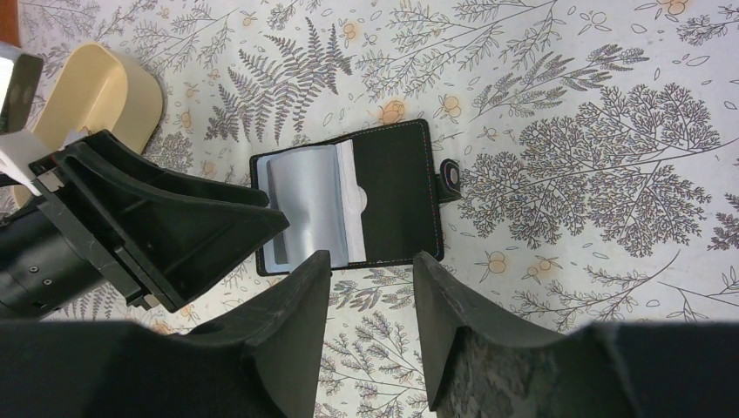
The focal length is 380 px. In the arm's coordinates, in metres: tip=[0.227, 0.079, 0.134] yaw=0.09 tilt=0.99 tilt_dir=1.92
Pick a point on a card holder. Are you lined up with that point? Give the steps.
Card holder: at (401, 186)
Spot straight below the gripper: (438, 249)
Offset right in the image ≈ -0.025 m
Offset up in the image ≈ 0.045 m
Image right, in the arm's axes = (cos(yaw), sin(yaw)) = (cos(0.09), sin(0.09)) = (0.996, 0.090)
Image up, in the arm's axes = (-sin(yaw), cos(yaw)) = (-0.090, 0.996)
Move = offset right · image right + offset up · image up = -0.025 · (0.996, 0.090) + 0.045 · (-0.090, 0.996) = (-0.029, 0.043) m
Goal = tip + move = (0.227, 0.079) + (-0.029, 0.043) = (0.198, 0.122) m
Distance to move = √((-0.029)² + 0.043²) = 0.052 m
Lined up (within 0.02 m)? 0.052 ≥ 0.02, so no
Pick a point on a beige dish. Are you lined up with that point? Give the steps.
Beige dish: at (106, 93)
Spot straight below the gripper: (438, 249)
Offset right in the image ≈ -0.348 m
Offset up in the image ≈ 0.162 m
Image right, in the arm's axes = (cos(yaw), sin(yaw)) = (cos(0.09), sin(0.09)) = (0.996, 0.090)
Image up, in the arm's axes = (-sin(yaw), cos(yaw)) = (-0.090, 0.996)
Move = offset right · image right + offset up · image up = -0.348 · (0.996, 0.090) + 0.162 · (-0.090, 0.996) = (-0.361, 0.130) m
Goal = tip + move = (0.227, 0.079) + (-0.361, 0.130) = (-0.134, 0.209) m
Distance to move = √((-0.361)² + 0.130²) = 0.384 m
Lined up (within 0.02 m)? 0.384 ≥ 0.02, so no
